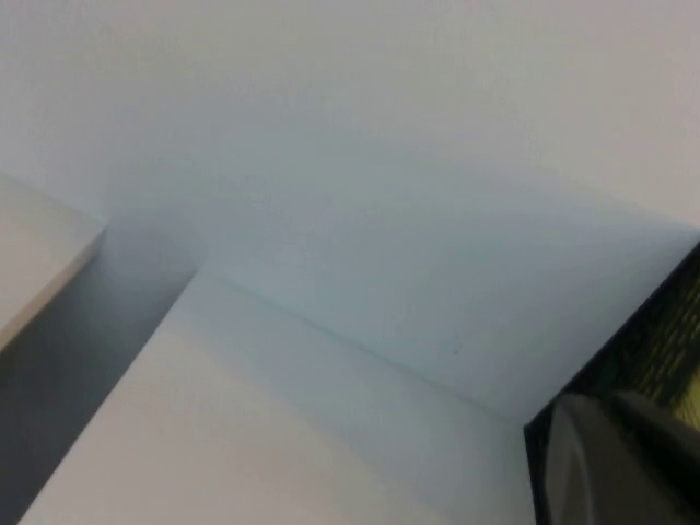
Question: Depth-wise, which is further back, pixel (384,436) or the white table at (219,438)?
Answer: Pixel (384,436).

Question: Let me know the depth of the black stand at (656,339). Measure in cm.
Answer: Somewhere near 54.3 cm.

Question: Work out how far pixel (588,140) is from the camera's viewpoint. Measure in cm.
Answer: Its depth is about 52.7 cm.

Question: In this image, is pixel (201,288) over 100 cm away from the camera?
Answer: Nope

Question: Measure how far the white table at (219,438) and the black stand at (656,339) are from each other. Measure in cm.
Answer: Around 36.1 cm.

